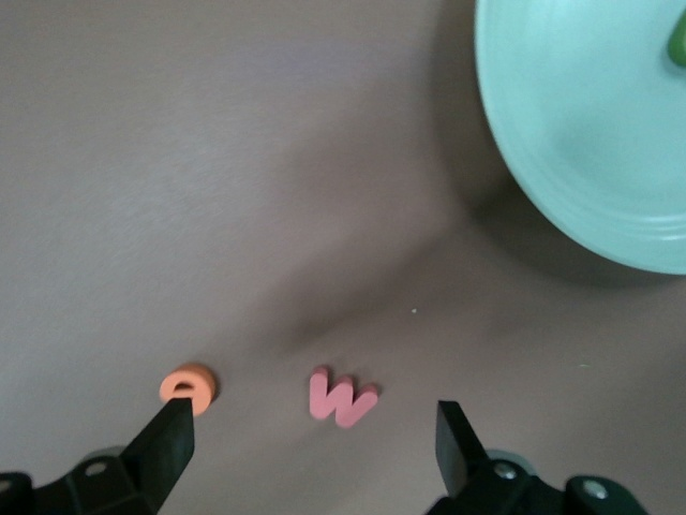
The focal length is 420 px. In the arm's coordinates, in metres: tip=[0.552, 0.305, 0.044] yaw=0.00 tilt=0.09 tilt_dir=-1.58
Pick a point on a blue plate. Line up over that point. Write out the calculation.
Blue plate: pixel (582, 86)
Where the gripper would land: (323, 356)
Gap right in the picture: about 0.115 m
Gap up in the picture: about 0.127 m
Picture right, in the arm's axes = (cos(yaw), sin(yaw)) = (cos(0.00), sin(0.00)) = (1.000, 0.000)
Picture up, in the arm's axes = (-sin(yaw), cos(yaw)) = (0.000, 1.000)
Move = gap right * picture right + gap up * picture up = 0.115 * (1.000, 0.000) + 0.127 * (0.000, 1.000) = (0.115, 0.127) m
Goal = tip + move = (0.552, 0.305) + (0.115, 0.127) = (0.667, 0.432) m
Length of the move = sqrt(0.115^2 + 0.127^2) = 0.171 m
Lined up to begin with (within 0.02 m)? 0.171 >= 0.02, so no
